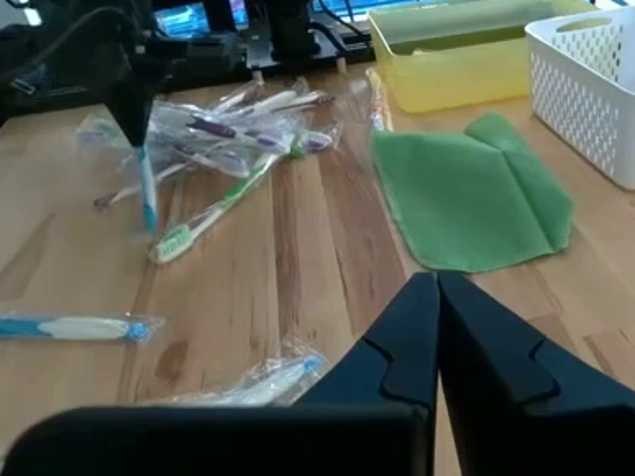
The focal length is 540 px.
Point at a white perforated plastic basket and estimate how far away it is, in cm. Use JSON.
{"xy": [609, 56], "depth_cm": 55.1}
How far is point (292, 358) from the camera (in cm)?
31.5
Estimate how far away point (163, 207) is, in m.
0.452
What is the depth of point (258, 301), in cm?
35.5
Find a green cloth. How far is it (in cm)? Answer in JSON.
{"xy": [478, 199], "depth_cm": 40.7}
